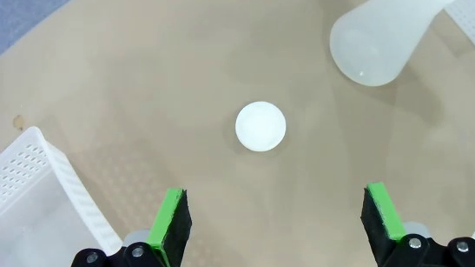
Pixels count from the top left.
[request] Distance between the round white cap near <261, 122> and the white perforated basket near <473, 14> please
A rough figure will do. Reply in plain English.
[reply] It comes to 380 mm.
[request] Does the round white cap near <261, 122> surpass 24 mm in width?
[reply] Yes.
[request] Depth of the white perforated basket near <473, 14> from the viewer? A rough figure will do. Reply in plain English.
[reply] Its depth is about 421 mm.
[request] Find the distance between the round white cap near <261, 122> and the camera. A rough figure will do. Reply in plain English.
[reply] 334 mm.
